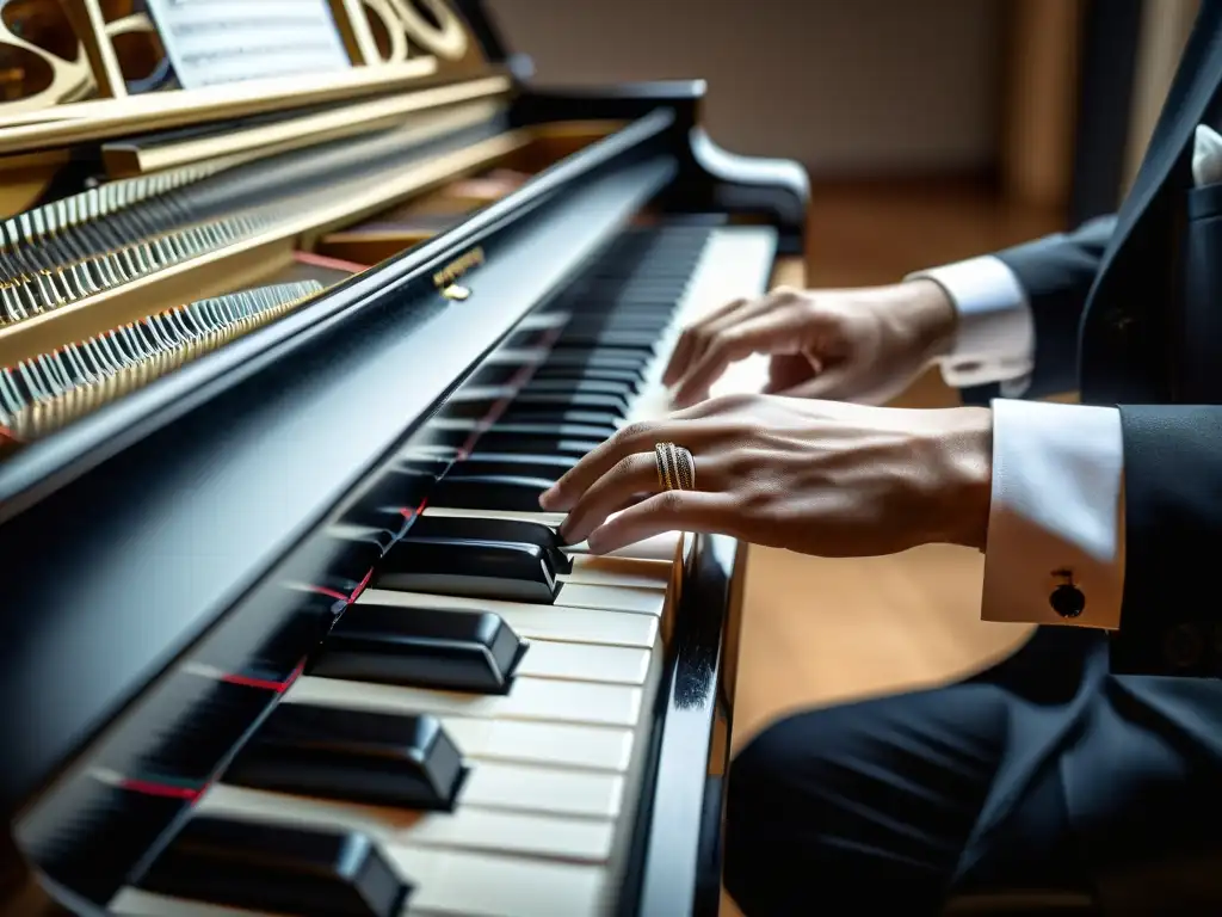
- The white piano key at pixel [425, 825], length end to end? In inches, please. Return JSON.
- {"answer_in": 5.2}
- So how far away from us is the black suit sleeve at pixel [1054, 301] in this picture? In inches, please. Return JSON.
- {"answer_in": 35.1}
- Depth-wise, the white piano key at pixel [425, 825] or the white shirt cuff at pixel [1056, 512]: which comes first? Return JSON.
- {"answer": "white piano key"}
- Tell me how far into the scene the black piano key at pixel [351, 757] sits, measured from the camera. In inches, please. Return JSON.
- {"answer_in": 19.1}
- Report the point-to-point distance between the black suit sleeve at pixel [1054, 301] and the white piano key at pixel [425, 825]. In inches, please. Return JSON.
- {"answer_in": 22.3}
